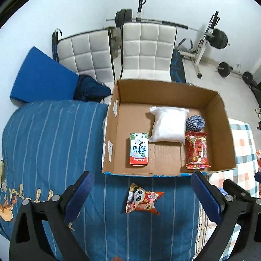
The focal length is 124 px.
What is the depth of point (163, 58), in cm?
82.5
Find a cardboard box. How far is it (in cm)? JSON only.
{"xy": [224, 128], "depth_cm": 31.5}
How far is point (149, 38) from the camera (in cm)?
67.4
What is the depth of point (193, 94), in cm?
35.5
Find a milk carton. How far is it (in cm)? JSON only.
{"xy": [138, 149], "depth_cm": 32.3}
